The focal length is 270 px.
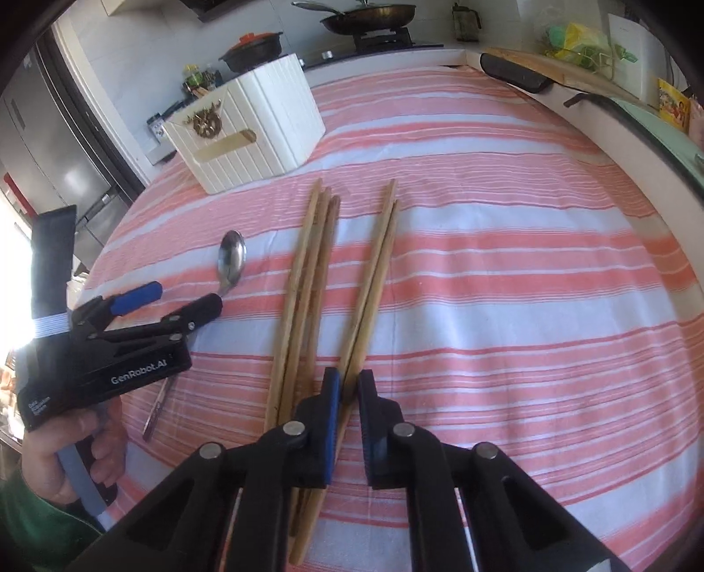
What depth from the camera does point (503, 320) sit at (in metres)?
0.122

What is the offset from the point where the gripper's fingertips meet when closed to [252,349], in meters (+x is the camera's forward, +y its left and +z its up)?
(0.025, 0.058, 0.010)

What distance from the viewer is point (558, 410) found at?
9.0 cm

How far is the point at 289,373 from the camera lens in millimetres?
138

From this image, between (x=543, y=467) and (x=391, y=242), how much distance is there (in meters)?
0.153

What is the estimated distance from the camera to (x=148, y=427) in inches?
5.57

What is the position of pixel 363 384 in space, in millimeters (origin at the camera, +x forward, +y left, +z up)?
(110, -7, -34)

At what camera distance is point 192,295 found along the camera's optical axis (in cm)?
19.9

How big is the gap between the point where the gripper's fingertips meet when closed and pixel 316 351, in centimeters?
2.5

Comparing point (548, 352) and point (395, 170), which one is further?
point (395, 170)

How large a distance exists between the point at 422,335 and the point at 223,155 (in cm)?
27.8

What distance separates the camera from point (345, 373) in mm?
131

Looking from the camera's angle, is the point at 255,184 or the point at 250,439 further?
the point at 255,184

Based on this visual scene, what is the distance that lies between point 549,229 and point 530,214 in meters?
0.018

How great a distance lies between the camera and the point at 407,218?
0.577 feet

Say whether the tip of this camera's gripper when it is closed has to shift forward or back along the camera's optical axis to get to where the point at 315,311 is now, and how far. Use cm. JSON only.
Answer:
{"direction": "forward", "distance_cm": 2.5}

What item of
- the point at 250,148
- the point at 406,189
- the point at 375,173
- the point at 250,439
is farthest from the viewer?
the point at 250,148

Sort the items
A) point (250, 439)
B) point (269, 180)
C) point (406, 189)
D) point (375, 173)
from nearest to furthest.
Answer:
1. point (250, 439)
2. point (406, 189)
3. point (375, 173)
4. point (269, 180)

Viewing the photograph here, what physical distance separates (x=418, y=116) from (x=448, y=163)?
123 mm

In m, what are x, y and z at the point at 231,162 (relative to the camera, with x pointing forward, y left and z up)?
(0.254, 0.130, 0.160)

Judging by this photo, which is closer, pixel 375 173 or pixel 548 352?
pixel 548 352

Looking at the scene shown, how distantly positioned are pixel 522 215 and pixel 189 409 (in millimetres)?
257

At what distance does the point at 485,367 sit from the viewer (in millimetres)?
113

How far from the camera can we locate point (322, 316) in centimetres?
15.4

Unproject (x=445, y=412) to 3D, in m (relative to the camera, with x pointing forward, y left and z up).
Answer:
(0.107, -0.043, -0.048)

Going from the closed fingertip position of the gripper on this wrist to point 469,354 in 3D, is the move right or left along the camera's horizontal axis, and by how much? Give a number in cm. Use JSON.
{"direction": "right", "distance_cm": 5.7}

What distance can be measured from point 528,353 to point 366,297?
0.093 metres
